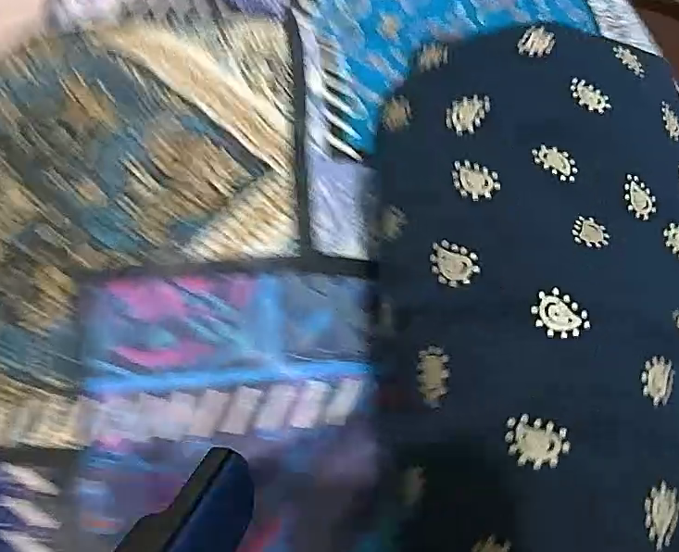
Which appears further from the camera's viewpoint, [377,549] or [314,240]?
[314,240]

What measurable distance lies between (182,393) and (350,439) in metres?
0.05

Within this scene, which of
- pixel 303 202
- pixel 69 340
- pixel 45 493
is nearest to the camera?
pixel 45 493

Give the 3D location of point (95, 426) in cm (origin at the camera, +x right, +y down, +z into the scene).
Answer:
(-7.5, 4.3, 15.6)

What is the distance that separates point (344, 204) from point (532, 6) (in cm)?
23.7

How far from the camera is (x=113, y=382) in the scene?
0.16 metres

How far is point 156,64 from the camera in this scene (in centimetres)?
20.5

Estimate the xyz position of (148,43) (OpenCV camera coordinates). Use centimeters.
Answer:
(-8.2, -9.3, 21.1)

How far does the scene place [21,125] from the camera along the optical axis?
19.4 cm

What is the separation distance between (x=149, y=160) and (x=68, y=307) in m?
0.06

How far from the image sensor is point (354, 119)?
0.21m

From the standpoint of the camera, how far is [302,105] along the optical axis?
0.21 m

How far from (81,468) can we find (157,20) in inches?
6.99

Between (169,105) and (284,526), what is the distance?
0.15 meters

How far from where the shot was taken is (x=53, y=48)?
20.7cm

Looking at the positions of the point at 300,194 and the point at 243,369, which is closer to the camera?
the point at 243,369

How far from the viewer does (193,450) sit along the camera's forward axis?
15.5cm

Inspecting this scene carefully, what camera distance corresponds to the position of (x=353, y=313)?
17.8cm

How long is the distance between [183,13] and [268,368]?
0.16m

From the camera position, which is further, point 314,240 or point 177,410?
point 314,240

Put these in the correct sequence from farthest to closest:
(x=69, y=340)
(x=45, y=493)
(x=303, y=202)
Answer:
1. (x=303, y=202)
2. (x=69, y=340)
3. (x=45, y=493)

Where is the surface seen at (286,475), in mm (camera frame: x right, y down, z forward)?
(-16, 55, 153)

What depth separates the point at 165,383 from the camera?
0.16 meters
